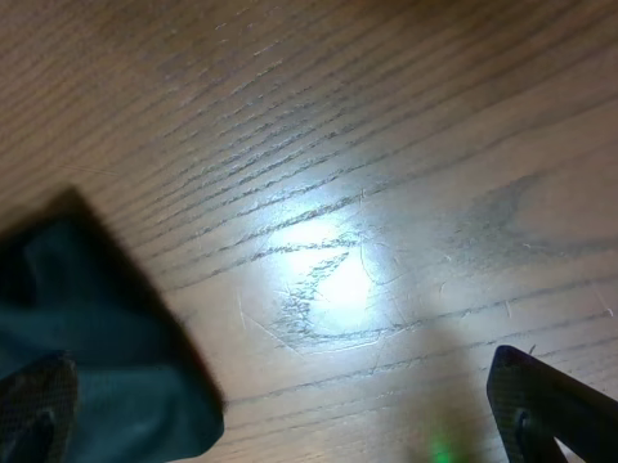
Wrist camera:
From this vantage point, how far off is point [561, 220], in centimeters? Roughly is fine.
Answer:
17 centimeters
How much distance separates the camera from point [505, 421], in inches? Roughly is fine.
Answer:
4 inches
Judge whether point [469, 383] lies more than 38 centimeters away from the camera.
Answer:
no
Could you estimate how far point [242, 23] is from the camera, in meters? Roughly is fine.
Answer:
0.14 meters
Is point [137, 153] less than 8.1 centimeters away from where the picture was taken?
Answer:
no
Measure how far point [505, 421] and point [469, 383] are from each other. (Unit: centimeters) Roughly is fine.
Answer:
13 centimeters
